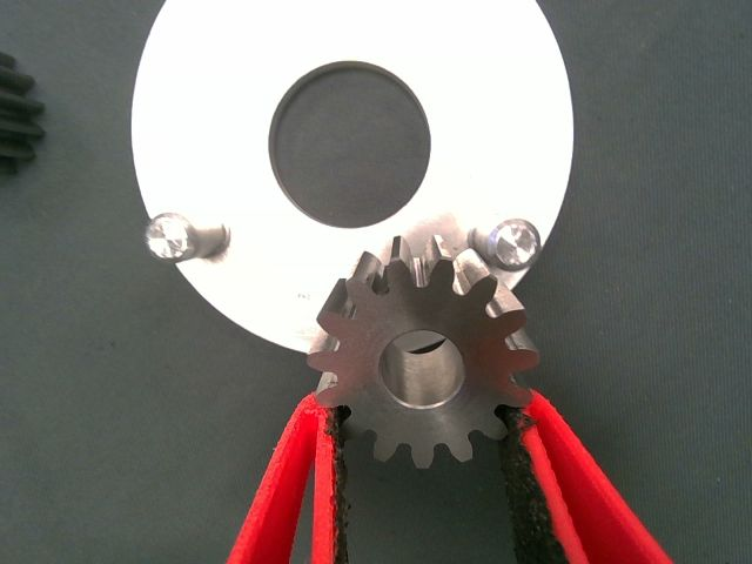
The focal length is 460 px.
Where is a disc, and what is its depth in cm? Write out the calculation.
Position in the image: (351, 71)
Endpoints: (136, 175), (568, 175)
Size in pixels = 568 − 136 = 432 px
True size ≈ 13.5 cm
Depth = focal length × true size ÷ size in pixels = 460 × 13.5 ÷ 432 = 14.4 cm
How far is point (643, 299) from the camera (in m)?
0.15
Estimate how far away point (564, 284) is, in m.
0.15
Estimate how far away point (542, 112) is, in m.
0.14
